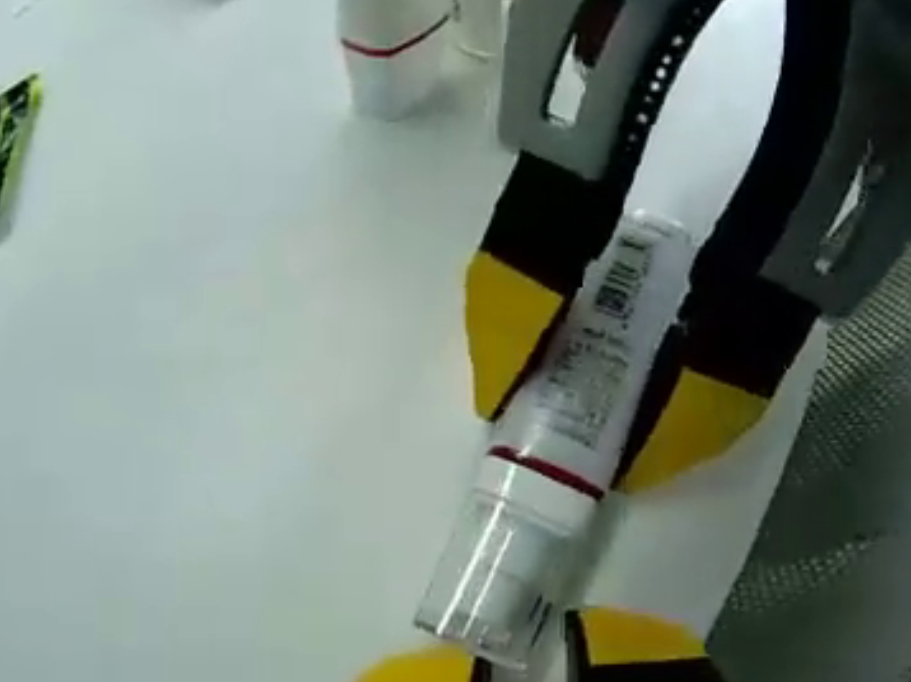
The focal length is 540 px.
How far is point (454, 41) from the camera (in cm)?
20.6
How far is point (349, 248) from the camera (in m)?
0.16
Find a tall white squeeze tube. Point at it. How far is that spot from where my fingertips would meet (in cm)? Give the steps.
Where the fingertips would meet: at (500, 577), depth: about 12.4 cm
Tall white squeeze tube: at (561, 433), depth: about 11.9 cm
Forward = object depth - fingertip depth = 11.9 - 12.4 = -0.5 cm
Right of the fingertips: about 1.4 cm
Down from the fingertips: about -3.6 cm
Total distance = sqrt(forward^2 + right^2 + down^2) = sqrt((-0.5)^2 + 1.4^2 + (-3.6)^2) = 3.9 cm
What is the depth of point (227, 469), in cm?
13.1
